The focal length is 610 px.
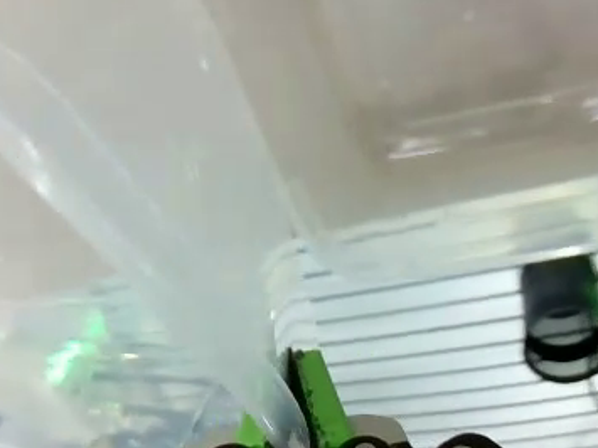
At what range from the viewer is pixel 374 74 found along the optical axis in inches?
14.39

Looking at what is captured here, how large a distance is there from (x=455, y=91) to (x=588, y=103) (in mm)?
82

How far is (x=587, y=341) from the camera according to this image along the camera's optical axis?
48.6 centimetres

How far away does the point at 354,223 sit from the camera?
420 mm

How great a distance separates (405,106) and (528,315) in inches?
10.17

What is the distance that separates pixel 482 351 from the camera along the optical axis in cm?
62.0

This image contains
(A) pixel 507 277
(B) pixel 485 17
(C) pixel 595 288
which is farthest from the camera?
(A) pixel 507 277

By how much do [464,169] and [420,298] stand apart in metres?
0.258

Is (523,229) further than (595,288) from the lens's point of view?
No

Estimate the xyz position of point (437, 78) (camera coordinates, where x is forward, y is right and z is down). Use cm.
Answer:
(35.6, 8.3, -8.8)

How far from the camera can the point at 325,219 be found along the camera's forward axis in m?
0.426

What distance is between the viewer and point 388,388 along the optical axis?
68.0 centimetres

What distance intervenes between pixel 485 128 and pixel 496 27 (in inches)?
2.48

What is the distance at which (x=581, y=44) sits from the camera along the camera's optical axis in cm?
32.1

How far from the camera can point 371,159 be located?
15.49 inches

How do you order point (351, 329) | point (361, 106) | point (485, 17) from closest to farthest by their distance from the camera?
point (485, 17)
point (361, 106)
point (351, 329)

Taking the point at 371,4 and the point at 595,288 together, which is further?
the point at 595,288

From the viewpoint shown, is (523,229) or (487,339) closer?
(523,229)

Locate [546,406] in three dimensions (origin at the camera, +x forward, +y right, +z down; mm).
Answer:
(632, 280, 202)

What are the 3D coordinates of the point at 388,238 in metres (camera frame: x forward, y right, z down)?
(0.419, 0.061, 0.010)

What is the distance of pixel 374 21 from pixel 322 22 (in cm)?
3.2

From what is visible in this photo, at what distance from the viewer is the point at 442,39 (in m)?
0.344

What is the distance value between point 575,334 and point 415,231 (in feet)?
0.661
